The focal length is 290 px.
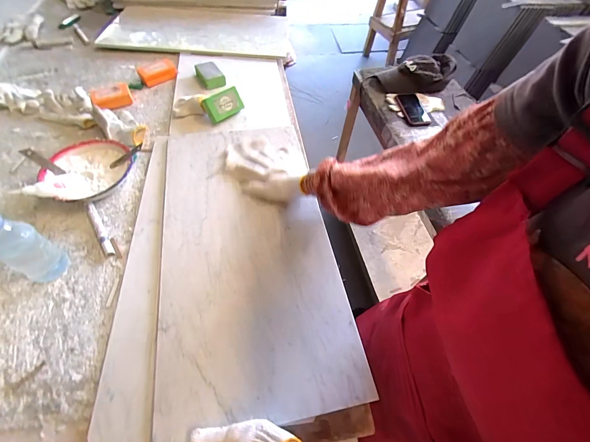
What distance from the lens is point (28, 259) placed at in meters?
0.453

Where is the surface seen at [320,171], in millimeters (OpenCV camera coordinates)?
(44, -84, 494)

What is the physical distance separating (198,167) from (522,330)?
619 millimetres

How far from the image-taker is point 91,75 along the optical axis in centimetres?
88.3

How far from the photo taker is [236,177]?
622 mm

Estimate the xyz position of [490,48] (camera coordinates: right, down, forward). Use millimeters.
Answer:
(1106, -974, 1631)

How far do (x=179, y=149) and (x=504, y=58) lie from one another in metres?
1.939

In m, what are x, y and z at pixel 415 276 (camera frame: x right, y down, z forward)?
(0.510, 0.234, 1.227)

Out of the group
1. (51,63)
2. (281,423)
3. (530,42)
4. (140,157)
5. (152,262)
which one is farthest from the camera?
(530,42)

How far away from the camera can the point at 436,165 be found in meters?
0.311

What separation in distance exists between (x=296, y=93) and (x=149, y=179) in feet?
6.794

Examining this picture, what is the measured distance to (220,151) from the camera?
66.5cm

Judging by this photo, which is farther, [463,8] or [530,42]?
[463,8]

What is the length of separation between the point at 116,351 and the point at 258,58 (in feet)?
2.953

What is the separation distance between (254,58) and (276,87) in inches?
5.22

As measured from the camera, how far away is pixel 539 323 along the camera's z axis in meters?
0.164

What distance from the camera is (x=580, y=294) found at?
0.169m

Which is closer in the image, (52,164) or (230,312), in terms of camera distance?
(230,312)

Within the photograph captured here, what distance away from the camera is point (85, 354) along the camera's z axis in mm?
438

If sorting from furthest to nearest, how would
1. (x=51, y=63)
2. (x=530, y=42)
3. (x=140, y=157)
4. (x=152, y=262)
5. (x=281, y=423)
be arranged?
1. (x=530, y=42)
2. (x=51, y=63)
3. (x=140, y=157)
4. (x=152, y=262)
5. (x=281, y=423)

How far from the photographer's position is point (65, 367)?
0.427 m

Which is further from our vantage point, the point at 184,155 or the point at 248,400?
the point at 184,155

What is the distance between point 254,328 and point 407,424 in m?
0.259
